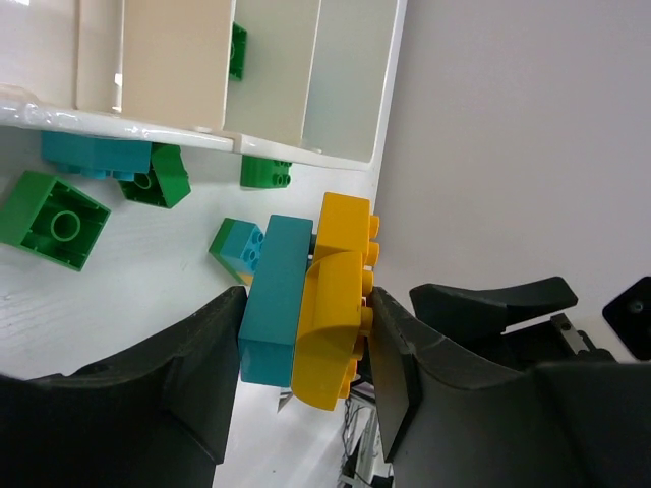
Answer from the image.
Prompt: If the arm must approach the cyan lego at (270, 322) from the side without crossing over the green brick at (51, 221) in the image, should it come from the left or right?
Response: right

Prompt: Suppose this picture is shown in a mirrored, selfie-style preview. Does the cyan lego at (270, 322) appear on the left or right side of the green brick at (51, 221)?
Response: left

